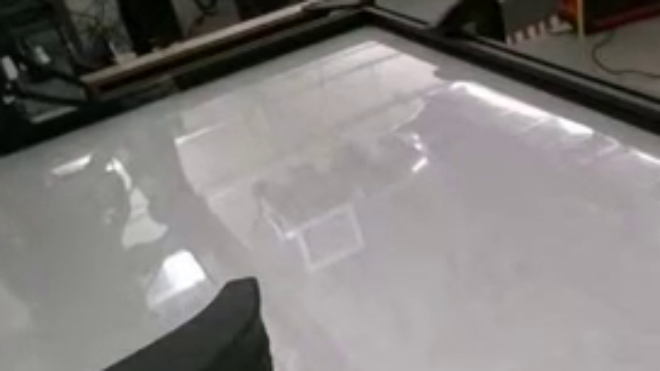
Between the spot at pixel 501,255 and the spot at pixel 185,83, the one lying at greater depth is the spot at pixel 185,83.
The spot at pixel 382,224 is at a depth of 19 in.
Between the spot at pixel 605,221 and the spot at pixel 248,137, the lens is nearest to the spot at pixel 605,221.
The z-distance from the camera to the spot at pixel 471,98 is 24 in.
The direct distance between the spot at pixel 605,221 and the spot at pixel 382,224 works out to 5 in.
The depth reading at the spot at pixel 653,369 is 12 in.
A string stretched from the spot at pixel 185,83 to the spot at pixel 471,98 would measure 12 in.
